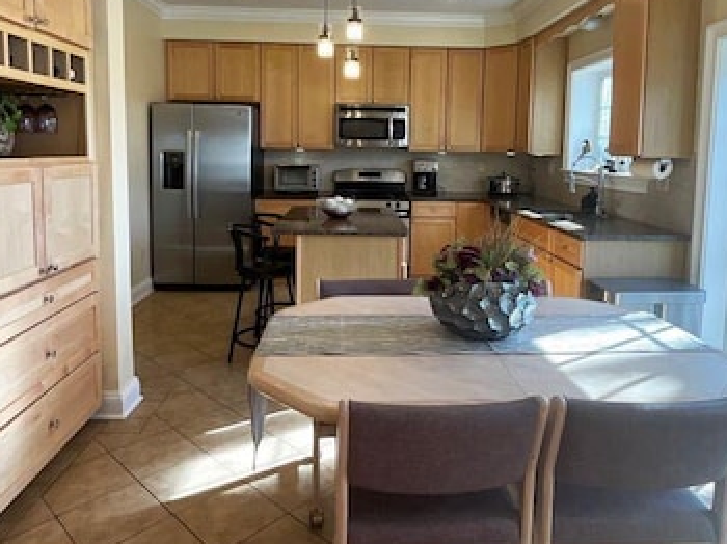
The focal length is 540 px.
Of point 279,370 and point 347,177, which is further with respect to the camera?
point 347,177

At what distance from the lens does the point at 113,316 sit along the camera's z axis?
106 inches

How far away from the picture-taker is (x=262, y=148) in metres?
5.24

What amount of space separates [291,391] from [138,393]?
72.1 inches

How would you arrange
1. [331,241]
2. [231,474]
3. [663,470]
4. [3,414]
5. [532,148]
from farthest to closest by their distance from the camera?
[532,148] → [331,241] → [231,474] → [3,414] → [663,470]

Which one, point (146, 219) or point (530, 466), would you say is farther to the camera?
point (146, 219)

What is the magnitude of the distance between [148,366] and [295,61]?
3.10 meters

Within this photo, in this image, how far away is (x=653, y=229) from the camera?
3.23 meters

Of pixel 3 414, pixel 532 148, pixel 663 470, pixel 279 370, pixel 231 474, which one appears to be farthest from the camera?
pixel 532 148

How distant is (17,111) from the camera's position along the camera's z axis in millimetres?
2027

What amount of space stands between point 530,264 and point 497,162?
4.09 meters

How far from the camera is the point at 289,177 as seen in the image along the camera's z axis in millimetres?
5339

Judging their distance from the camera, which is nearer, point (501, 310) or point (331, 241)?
point (501, 310)

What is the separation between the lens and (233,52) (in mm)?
4917

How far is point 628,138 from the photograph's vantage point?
117 inches

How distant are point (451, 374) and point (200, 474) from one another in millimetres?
1337

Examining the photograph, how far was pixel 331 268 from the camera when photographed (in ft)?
10.9

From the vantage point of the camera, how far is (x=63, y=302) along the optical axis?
2.29 m

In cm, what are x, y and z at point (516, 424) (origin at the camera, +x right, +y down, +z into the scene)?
(34, 33, 125)

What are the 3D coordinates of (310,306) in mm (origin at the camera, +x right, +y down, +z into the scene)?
(-203, 116, 2148)

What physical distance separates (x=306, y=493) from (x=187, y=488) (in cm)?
47

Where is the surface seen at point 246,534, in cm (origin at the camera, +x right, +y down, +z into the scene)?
(-41, 90, 205)

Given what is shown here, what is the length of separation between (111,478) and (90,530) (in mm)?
304
